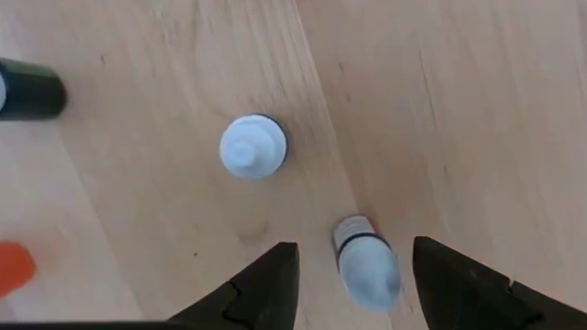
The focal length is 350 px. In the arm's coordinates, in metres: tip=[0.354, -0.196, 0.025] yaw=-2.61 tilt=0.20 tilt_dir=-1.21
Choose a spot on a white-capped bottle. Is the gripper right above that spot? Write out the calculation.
White-capped bottle: pixel (365, 266)
Where the gripper would land: (357, 250)
Offset right in the image ≈ 0.001 m
Offset up in the image ≈ 0.000 m
Image right, in the arm's axes = (cos(yaw), sin(yaw)) = (cos(-2.61), sin(-2.61)) = (-0.862, -0.507)
Image up, in the arm's axes = (-sin(yaw), cos(yaw)) = (0.507, -0.862)
Move = offset right * image right + offset up * image up = 0.001 * (-0.862, -0.507) + 0.000 * (0.507, -0.862) = (-0.001, -0.001) m
Target = tip + move = (0.354, -0.196) + (-0.001, -0.001) = (0.353, -0.197) m
Distance to move = sqrt((-0.001)^2 + (-0.001)^2) = 0.001 m
Lined up (within 0.02 m)? 0.001 < 0.02, so yes
